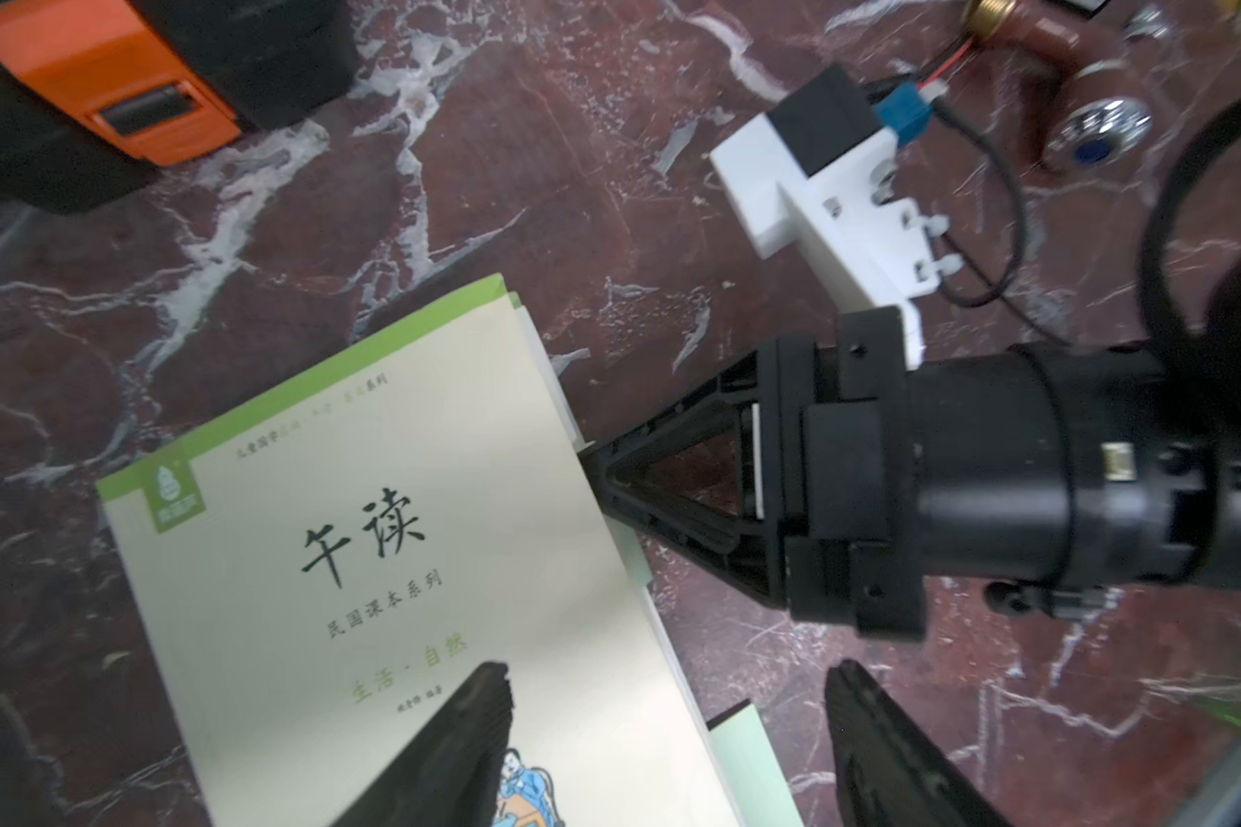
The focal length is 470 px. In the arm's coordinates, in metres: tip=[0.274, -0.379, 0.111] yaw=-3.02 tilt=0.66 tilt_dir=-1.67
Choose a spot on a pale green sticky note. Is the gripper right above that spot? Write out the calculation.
Pale green sticky note: pixel (740, 739)
Going straight down, the gripper lands at: (634, 609)
Gap right in the image ≈ 0.047 m
Gap up in the image ≈ -0.055 m
Image right, in the arm's axes = (cos(yaw), sin(yaw)) = (cos(-3.02), sin(-3.02)) = (-0.993, -0.121)
Image up, in the arm's axes = (-sin(yaw), cos(yaw)) = (0.121, -0.993)
Move = gap right × image right + gap up × image up = 0.047 × (-0.993, -0.121) + (-0.055) × (0.121, -0.993) = (-0.053, 0.049) m
Target = tip + move = (0.274, -0.379) + (-0.053, 0.049) = (0.221, -0.330) m
Distance to move = √((-0.053)² + 0.049²) = 0.072 m
Lined up (within 0.02 m)? 0.072 ≥ 0.02, so no
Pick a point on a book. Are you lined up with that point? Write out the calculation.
Book: pixel (364, 540)
Going straight down, the gripper lands at: (634, 609)
Gap right in the image ≈ -0.092 m
Gap up in the image ≈ 0.022 m
Image right, in the arm's axes = (cos(yaw), sin(yaw)) = (cos(-3.02), sin(-3.02)) = (-0.993, -0.121)
Image up, in the arm's axes = (-sin(yaw), cos(yaw)) = (0.121, -0.993)
Move = gap right × image right + gap up × image up = -0.092 × (-0.993, -0.121) + 0.022 × (0.121, -0.993) = (0.094, -0.011) m
Target = tip + move = (0.274, -0.379) + (0.094, -0.011) = (0.368, -0.390) m
Distance to move = √(0.094² + (-0.011)²) = 0.095 m
Lined up (within 0.02 m)? 0.095 ≥ 0.02, so no
